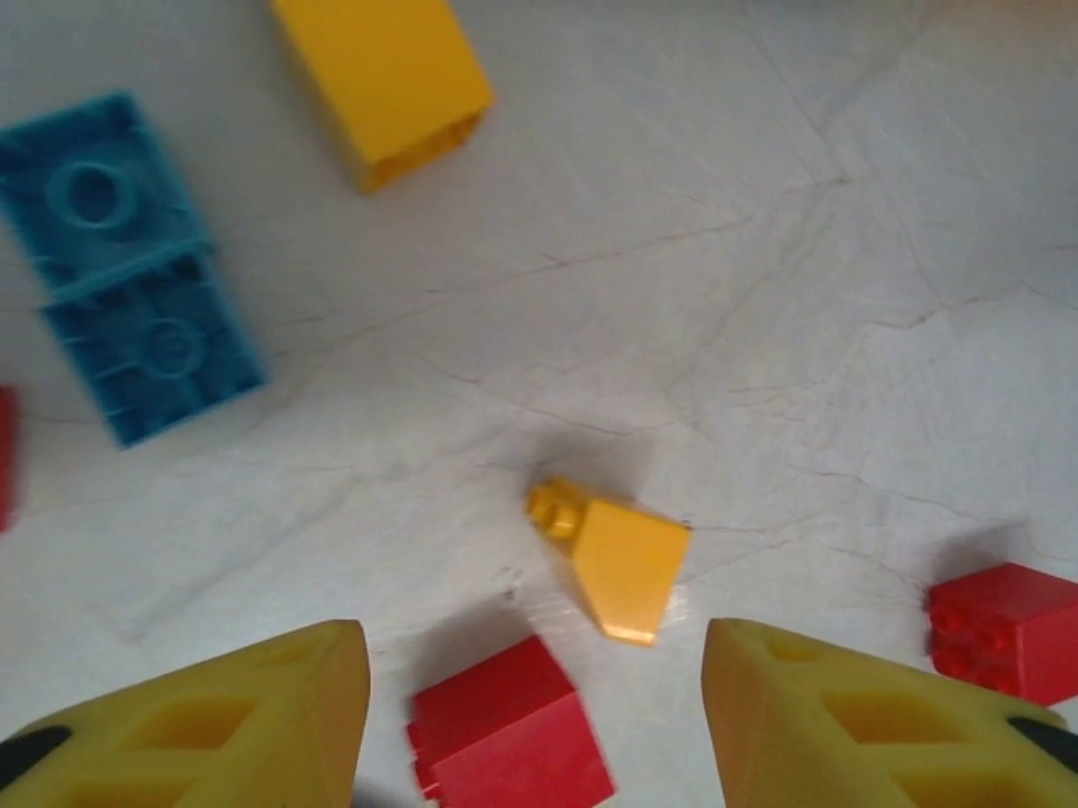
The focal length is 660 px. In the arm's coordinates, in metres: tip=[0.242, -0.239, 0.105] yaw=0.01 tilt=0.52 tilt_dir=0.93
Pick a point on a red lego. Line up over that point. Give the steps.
Red lego: pixel (507, 741)
Spot straight below the gripper: (426, 524)
Gap right in the image ≈ 0.013 m
Gap up in the image ≈ -0.045 m
Image right, in the arm's axes = (cos(yaw), sin(yaw)) = (cos(0.01), sin(0.01)) = (1.000, 0.010)
Image up, in the arm's axes = (-sin(yaw), cos(yaw)) = (-0.010, 1.000)
Move = gap right · image right + gap up · image up = 0.013 · (1.000, 0.010) + (-0.045) · (-0.010, 1.000) = (0.013, -0.045) m
New position = tip + move = (0.242, -0.239) + (0.013, -0.045) = (0.255, -0.284) m
Distance to move = √(0.013² + (-0.045)²) = 0.047 m
Lined up to begin with (within 0.02 m)? 0.047 ≥ 0.02, so no
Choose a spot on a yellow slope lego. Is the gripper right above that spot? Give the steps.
Yellow slope lego: pixel (615, 558)
Spot straight below the gripper: (426, 524)
Gap right in the image ≈ 0.039 m
Gap up in the image ≈ -0.004 m
Image right, in the arm's axes = (cos(yaw), sin(yaw)) = (cos(0.01), sin(0.01)) = (1.000, 0.010)
Image up, in the arm's axes = (-sin(yaw), cos(yaw)) = (-0.010, 1.000)
Move = gap right · image right + gap up · image up = 0.039 · (1.000, 0.010) + (-0.004) · (-0.010, 1.000) = (0.039, -0.004) m
New position = tip + move = (0.242, -0.239) + (0.039, -0.004) = (0.281, -0.243) m
Distance to move = √(0.039² + (-0.004)²) = 0.039 m
Lined up (within 0.02 m)? 0.039 ≥ 0.02, so no
